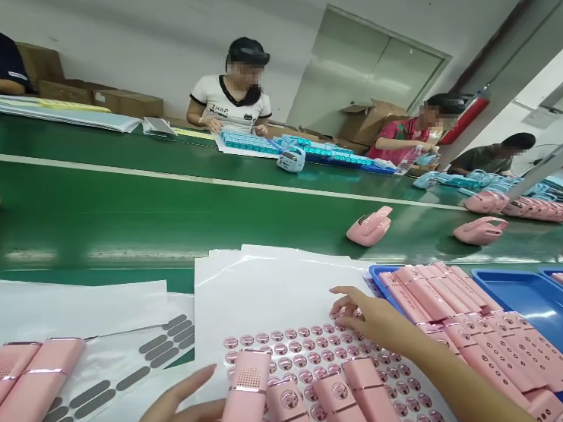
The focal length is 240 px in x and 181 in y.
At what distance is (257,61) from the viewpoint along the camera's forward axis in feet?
3.820

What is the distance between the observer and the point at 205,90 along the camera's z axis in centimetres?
133.0

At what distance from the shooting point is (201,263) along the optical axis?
38.5 cm

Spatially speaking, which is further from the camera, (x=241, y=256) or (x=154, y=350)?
(x=241, y=256)

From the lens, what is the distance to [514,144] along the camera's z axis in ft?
6.759

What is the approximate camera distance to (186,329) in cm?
27.6

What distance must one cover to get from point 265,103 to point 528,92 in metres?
3.112

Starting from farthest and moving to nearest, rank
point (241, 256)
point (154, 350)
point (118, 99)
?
1. point (118, 99)
2. point (241, 256)
3. point (154, 350)

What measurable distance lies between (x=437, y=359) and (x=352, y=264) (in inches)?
9.77

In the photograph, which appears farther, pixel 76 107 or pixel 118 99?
pixel 118 99

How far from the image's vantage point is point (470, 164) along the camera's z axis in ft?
7.644

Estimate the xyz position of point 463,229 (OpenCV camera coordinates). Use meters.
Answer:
(0.570, 0.080, 0.747)

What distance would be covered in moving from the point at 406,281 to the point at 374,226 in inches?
6.69

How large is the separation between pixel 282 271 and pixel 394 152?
1745mm

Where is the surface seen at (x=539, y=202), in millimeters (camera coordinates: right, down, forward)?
(1362, -57, 1286)

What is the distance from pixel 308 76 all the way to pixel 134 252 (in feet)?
10.883

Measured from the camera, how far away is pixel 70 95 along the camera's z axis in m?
1.943

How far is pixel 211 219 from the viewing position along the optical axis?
156.2 cm

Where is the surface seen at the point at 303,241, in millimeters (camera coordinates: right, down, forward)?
(163, 299, 1720)

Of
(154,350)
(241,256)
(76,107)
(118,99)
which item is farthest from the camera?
(118,99)

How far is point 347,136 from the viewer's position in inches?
129.08

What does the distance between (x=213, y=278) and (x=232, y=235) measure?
132.7cm
